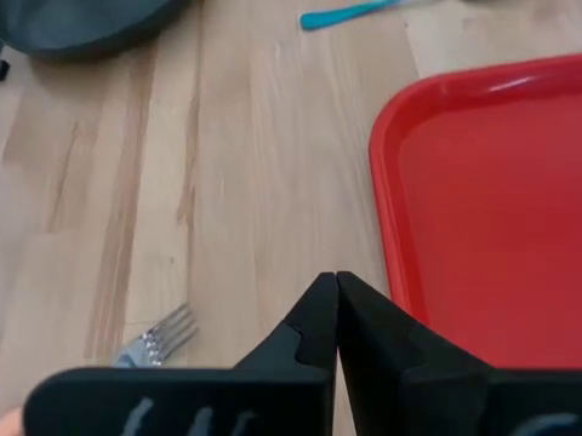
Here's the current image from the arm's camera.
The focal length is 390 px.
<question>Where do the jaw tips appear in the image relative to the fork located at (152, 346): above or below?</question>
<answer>The jaw tips appear above the fork located at (152, 346) in the image.</answer>
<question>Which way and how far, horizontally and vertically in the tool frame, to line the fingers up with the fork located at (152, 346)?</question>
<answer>Move 10.5cm left and 11.3cm down.</answer>
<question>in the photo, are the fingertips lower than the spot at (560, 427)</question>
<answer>No.</answer>
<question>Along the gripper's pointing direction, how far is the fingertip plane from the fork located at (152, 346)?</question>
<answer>Still 11.5cm.</answer>
